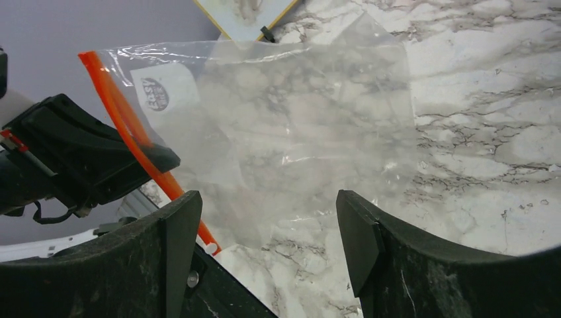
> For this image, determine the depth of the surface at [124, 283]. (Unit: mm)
75 millimeters from the camera.
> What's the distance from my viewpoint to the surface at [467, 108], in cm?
Looks like 35.7 centimeters.
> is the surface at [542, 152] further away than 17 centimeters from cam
yes
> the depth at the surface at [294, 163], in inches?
It's about 19.0 inches away.
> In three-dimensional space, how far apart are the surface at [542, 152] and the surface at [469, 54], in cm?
That's roughly 15.5 centimeters.
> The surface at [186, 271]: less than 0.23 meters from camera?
yes
